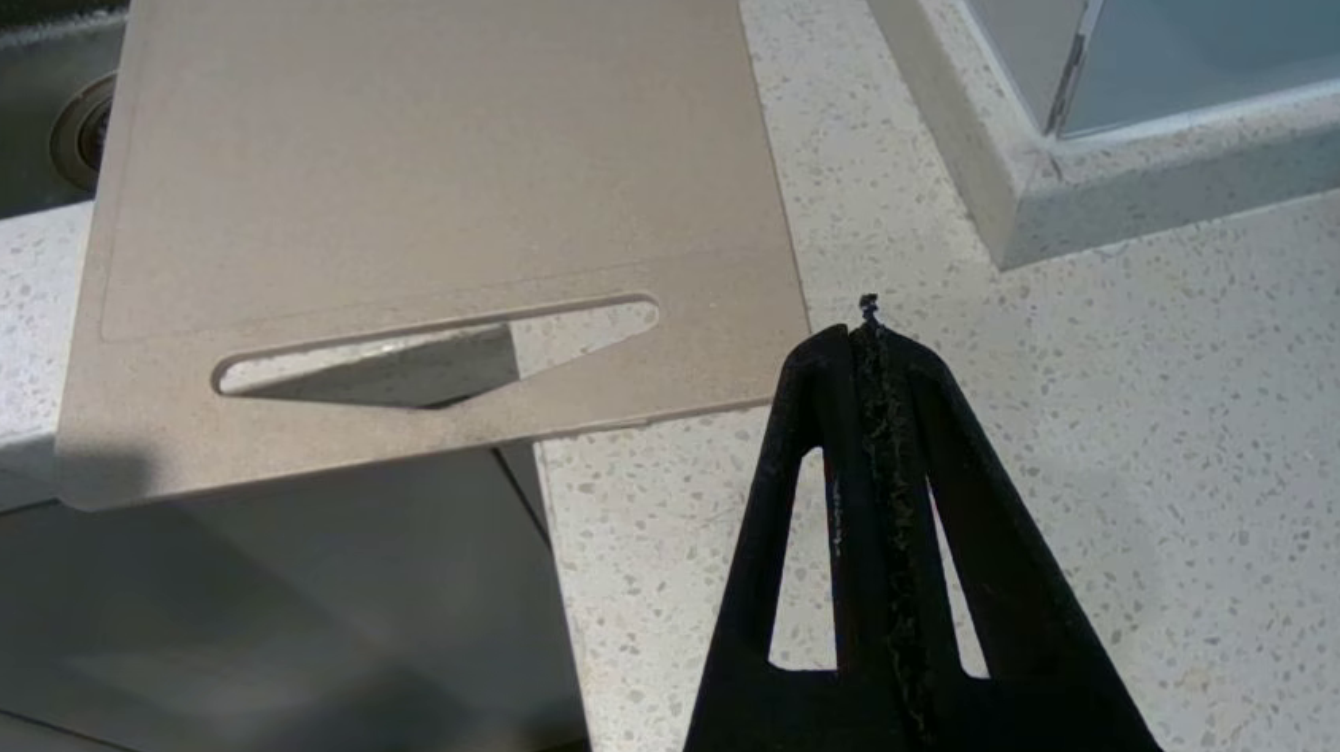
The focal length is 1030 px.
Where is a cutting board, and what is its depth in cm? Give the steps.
Position in the image: (438, 145)
Opposite edges: (104, 170), (750, 68)
Span in the image = √((750 − 104)² + (170 − 68)²) = 654 px
Physical span ≈ 26.6 cm
Distance from the camera = focal length × physical span / span in the image = 1030 × 26.6 / 654 = 41.9 cm
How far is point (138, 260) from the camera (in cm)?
39.1
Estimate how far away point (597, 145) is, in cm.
40.5
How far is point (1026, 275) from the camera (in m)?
0.363
